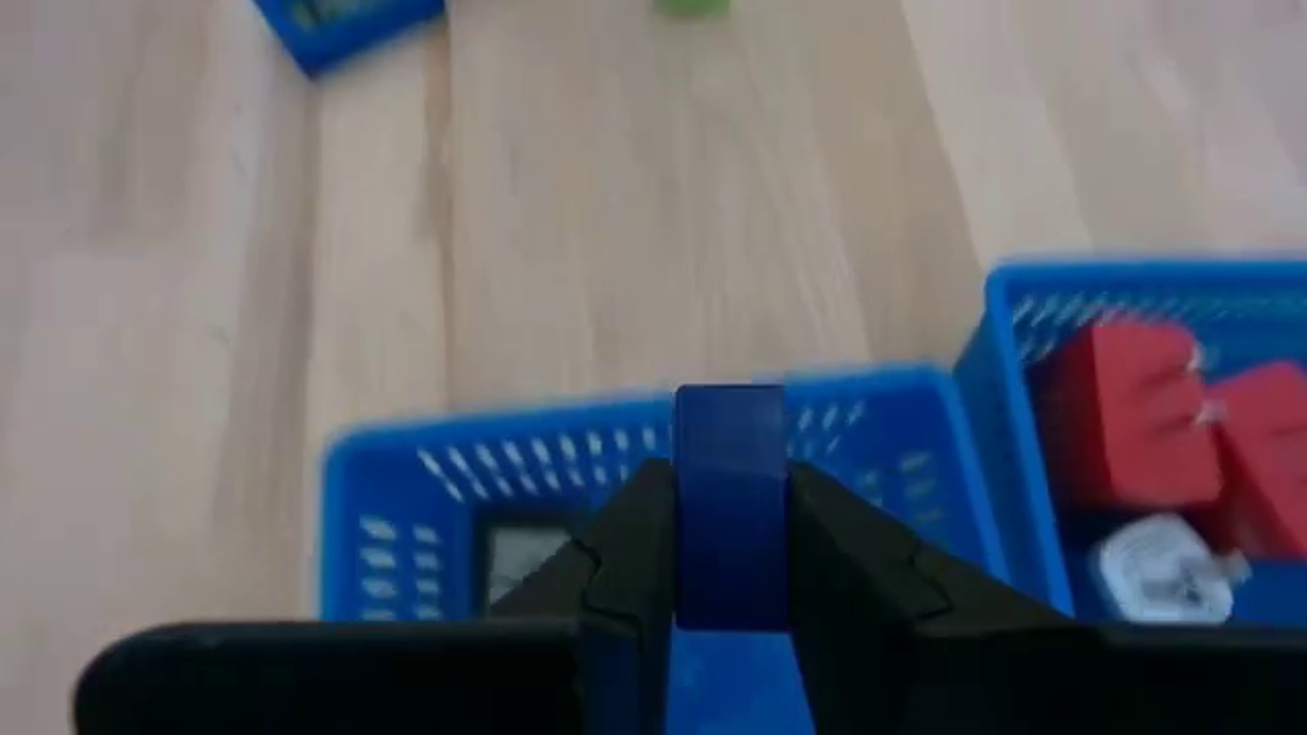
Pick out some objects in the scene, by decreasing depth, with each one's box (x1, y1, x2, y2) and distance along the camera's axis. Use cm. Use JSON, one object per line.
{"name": "blue plastic basket", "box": [956, 261, 1307, 623], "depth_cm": 19.4}
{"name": "white plastic part", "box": [1093, 514, 1246, 625], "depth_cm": 16.1}
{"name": "red block", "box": [1033, 321, 1221, 510], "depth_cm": 15.9}
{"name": "blue plastic basket", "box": [321, 368, 1007, 733], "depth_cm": 15.9}
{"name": "red block", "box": [1197, 361, 1307, 559], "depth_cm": 15.9}

